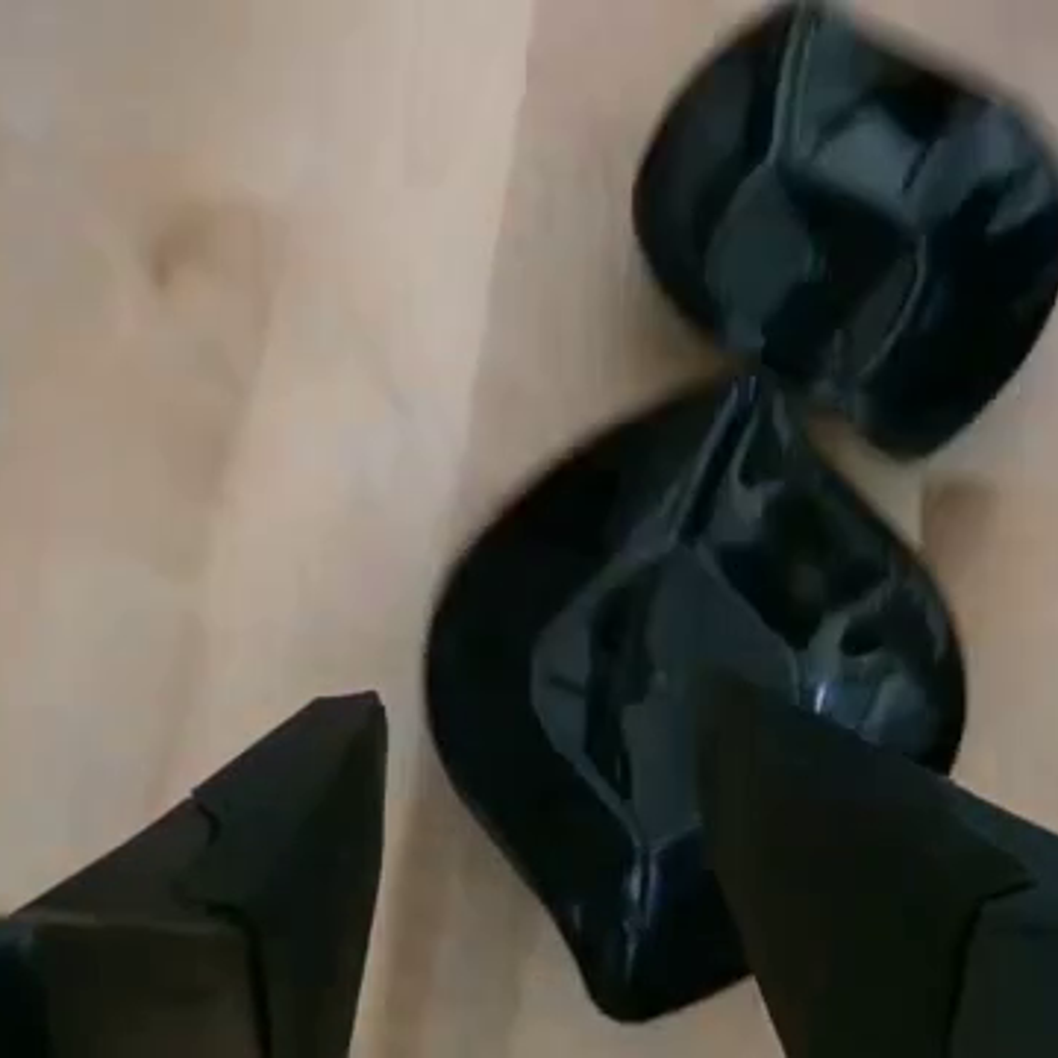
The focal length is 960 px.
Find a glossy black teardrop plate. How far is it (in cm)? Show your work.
Position in the image: (853, 201)
Edge pixels: (677, 103), (1039, 333)
Size in pixels = sqrt((1039 - 677)^2 + (333 - 103)^2) = 429 px
Physical size ≈ 9.1 cm
Depth = focal length * physical size / size in pixels = 960 * 9.1 / 429 = 20.4 cm
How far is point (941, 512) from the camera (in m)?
0.211
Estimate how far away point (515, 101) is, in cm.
25.2
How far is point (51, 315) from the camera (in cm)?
22.5
